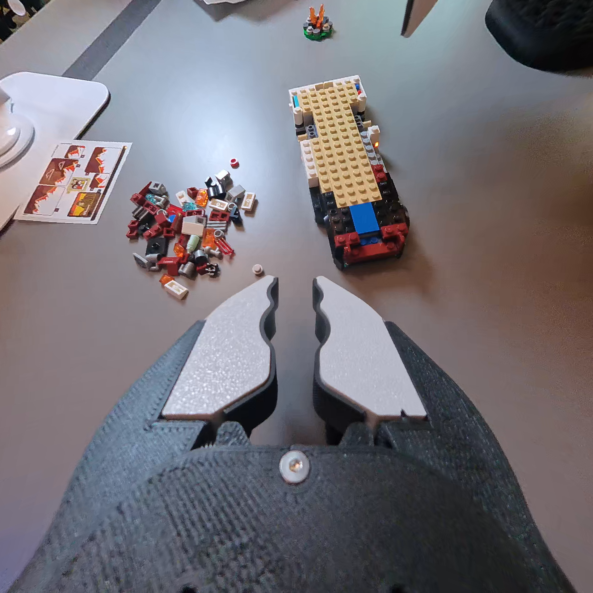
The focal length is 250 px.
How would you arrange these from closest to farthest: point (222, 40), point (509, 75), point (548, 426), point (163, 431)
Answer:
point (163, 431) < point (548, 426) < point (509, 75) < point (222, 40)

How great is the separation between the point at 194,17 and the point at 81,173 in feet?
0.870

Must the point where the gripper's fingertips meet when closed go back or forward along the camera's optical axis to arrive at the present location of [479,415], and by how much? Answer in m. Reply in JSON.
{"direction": "back", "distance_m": 0.080}

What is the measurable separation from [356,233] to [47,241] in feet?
0.874

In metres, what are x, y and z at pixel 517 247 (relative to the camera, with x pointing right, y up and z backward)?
(0.156, 0.034, -0.175)

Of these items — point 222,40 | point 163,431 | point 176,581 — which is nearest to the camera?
point 176,581

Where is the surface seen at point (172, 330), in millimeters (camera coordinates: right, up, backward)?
(-90, -24, -181)

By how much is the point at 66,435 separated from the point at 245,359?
17.4 cm

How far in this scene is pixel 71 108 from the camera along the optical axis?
277mm

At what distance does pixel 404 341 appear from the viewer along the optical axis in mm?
86

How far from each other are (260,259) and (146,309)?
3.70 inches

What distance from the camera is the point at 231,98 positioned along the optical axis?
262 mm

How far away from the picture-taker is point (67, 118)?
271 mm

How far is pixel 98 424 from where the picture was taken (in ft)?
0.535

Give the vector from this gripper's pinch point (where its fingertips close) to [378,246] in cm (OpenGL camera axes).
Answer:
(5.6, 2.5, -2.4)

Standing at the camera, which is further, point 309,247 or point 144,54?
point 144,54

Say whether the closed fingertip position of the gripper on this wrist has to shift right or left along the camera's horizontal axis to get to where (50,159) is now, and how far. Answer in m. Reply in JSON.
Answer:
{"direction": "left", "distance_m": 0.248}

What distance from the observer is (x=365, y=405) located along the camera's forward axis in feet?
0.215

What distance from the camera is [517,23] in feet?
0.763

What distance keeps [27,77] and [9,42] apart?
4.67 inches

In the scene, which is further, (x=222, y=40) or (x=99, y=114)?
(x=222, y=40)

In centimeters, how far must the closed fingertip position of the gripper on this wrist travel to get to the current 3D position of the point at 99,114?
31.7

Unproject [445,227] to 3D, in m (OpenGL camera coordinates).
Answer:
(0.111, 0.052, -0.186)

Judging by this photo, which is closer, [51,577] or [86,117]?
[51,577]

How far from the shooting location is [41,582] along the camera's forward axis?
3.9 centimetres

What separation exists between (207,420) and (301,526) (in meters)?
0.032

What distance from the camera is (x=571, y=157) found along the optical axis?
19.5 centimetres
